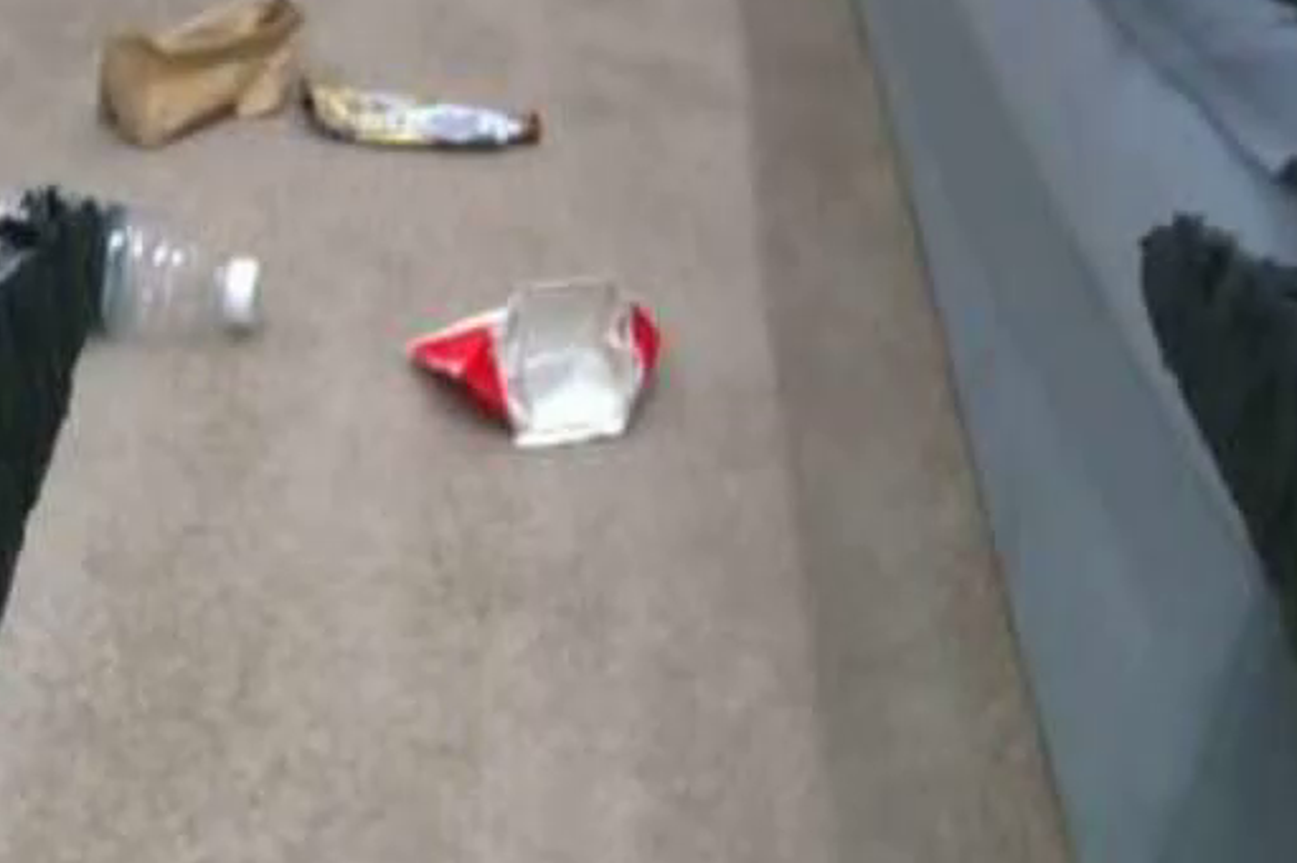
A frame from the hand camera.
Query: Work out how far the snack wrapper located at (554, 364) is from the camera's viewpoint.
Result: ~772 millimeters
